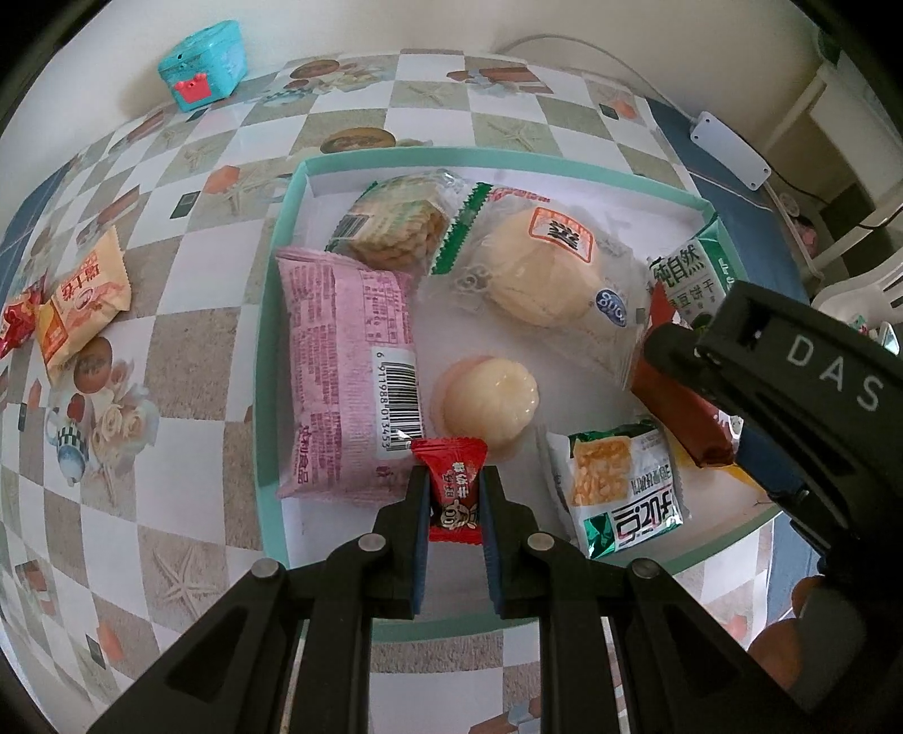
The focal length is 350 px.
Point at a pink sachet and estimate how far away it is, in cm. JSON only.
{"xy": [353, 365], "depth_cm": 11.5}
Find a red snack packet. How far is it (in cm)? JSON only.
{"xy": [456, 462], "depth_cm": 11.7}
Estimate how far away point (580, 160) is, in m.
0.211
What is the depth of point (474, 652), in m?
0.129
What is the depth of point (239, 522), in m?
0.132
